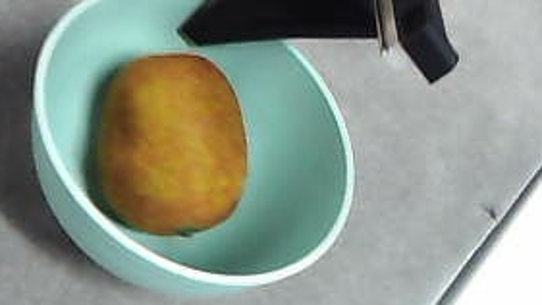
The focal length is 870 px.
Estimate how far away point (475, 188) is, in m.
0.443
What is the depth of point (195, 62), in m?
0.339
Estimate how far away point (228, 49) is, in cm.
35.0
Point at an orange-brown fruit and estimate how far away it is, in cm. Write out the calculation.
Pixel: (170, 139)
Edge pixels: (169, 53), (169, 234)
Apparent size = 234 - 53 = 181 px
True size ≈ 7.0 cm
Distance = focal length × true size / apparent size = 870 × 7.0 / 181 = 33.6 cm
